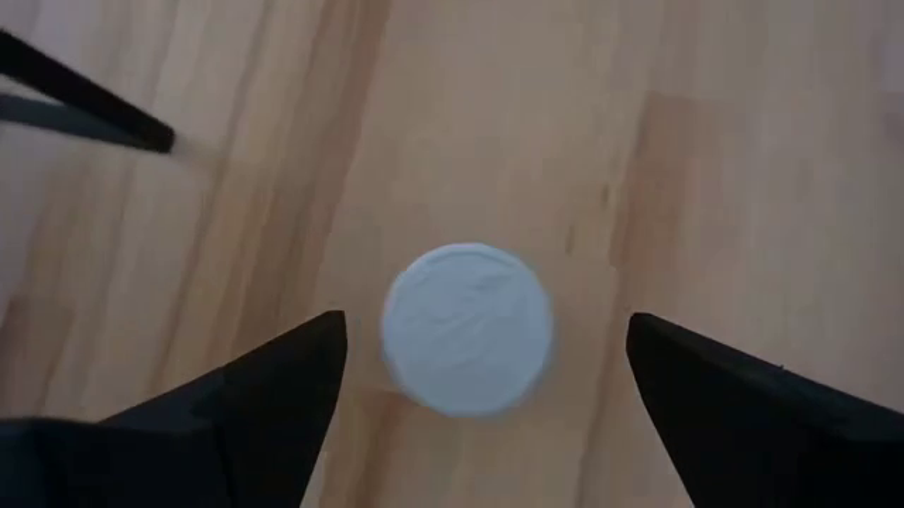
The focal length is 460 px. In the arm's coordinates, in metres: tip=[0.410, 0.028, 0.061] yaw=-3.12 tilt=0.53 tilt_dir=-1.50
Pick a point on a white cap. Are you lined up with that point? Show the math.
White cap: pixel (466, 328)
Going straight down, the gripper lands at: (497, 338)
Offset right in the picture: about -0.008 m
Offset up in the picture: about 0.002 m
Picture right, in the arm's axes = (cos(yaw), sin(yaw)) = (cos(-3.12), sin(-3.12)) = (-1.000, -0.022)
Picture up, in the arm's axes = (-sin(yaw), cos(yaw)) = (0.022, -1.000)
Move = offset right * picture right + offset up * picture up = -0.008 * (-1.000, -0.022) + 0.002 * (0.022, -1.000) = (0.008, -0.002) m
Goal = tip + move = (0.410, 0.028) + (0.008, -0.002) = (0.418, 0.026) m
Length of the move = sqrt(0.008^2 + (-0.002)^2) = 0.008 m
Lined up (within 0.02 m)? 0.008 < 0.02, so yes
